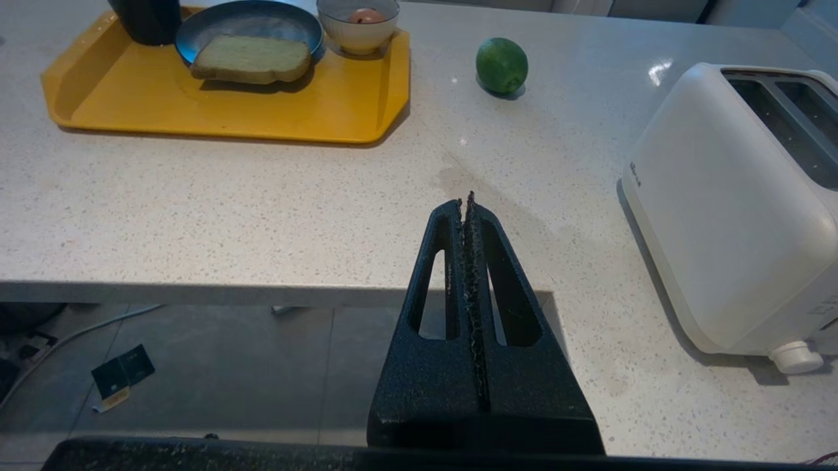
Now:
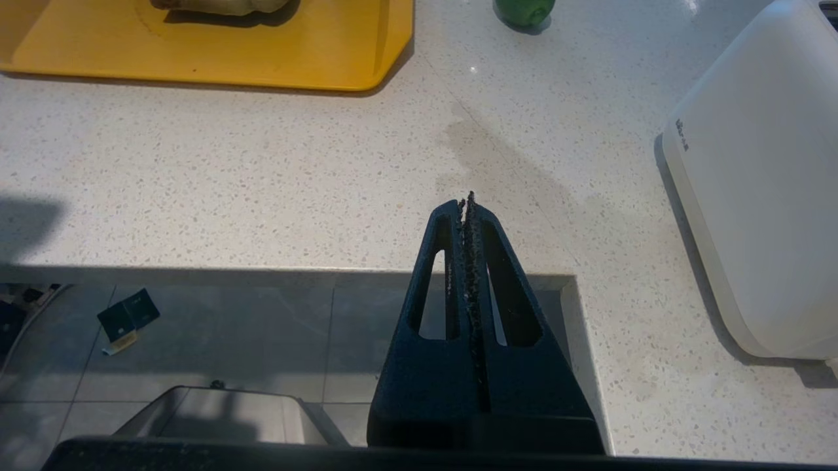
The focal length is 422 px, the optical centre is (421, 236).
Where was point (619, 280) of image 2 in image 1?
[591, 295]
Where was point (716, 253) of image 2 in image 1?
[670, 268]
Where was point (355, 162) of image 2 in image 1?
[360, 199]
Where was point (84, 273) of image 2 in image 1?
[121, 290]
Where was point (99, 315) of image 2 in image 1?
[94, 371]
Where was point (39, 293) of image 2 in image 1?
[35, 349]
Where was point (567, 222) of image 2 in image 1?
[543, 248]
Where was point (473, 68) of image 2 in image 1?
[460, 126]
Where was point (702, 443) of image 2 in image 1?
[670, 433]
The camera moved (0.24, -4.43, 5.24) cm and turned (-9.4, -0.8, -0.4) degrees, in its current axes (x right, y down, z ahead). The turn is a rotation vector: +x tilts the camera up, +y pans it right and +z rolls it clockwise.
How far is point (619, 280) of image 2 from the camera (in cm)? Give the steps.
Match in image 1: (591, 295)
Lens distortion: small
Without the rotation = (591, 295) rotated by (9.4, 0.8, 0.4) degrees = (596, 227)
Disparity in y = 227 - 280 = -53 px
Pixels from centre = 227 - 236 = -9 px
Depth = (focal length × move down - pixels from centre × move ahead) / disparity = (422 × (-4.43) - (-9) × 5.24) / (-53) = (-1869.46 - (-47.16)) / (-53) = -1822.3 / (-53) = 34.4 cm
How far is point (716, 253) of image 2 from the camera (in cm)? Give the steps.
Match in image 1: (670, 268)
Lens distortion: small
Without the rotation = (670, 268) rotated by (9.4, 0.8, 0.4) degrees = (678, 200)
Disparity in y = 200 - 253 = -53 px
Pixels from centre = 200 - 236 = -36 px
Depth = (focal length × move down - pixels from centre × move ahead) / disparity = (422 × (-4.43) - (-36) × 5.24) / (-53) = (-1869.46 - (-188.64)) / (-53) = -1680.82 / (-53) = 31.7 cm
